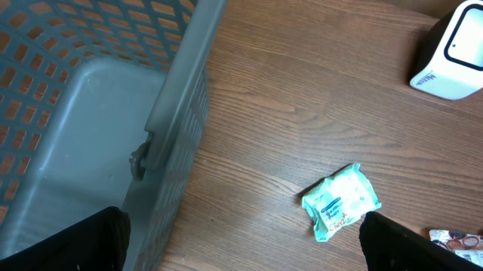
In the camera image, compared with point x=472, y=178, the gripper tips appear lower.
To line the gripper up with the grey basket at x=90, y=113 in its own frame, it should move 0.245 meters left and 0.066 meters down.
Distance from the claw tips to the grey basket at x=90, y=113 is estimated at 0.390 meters.
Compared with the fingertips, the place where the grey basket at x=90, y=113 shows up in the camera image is higher.
